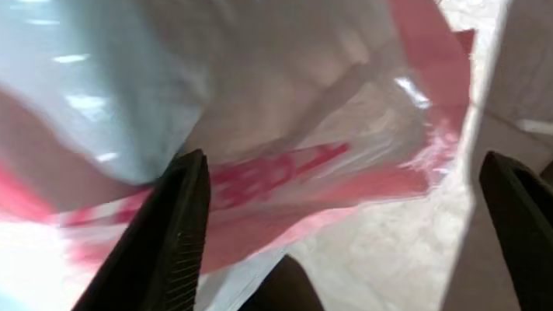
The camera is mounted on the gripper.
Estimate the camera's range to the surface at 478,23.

32.6 cm

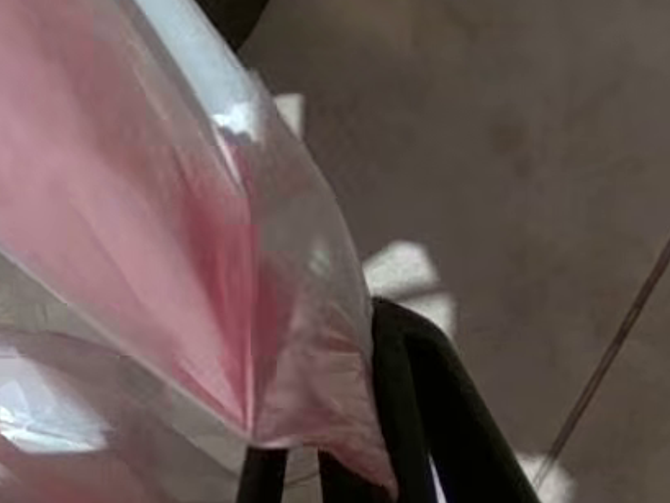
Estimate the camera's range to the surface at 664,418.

33.8 cm

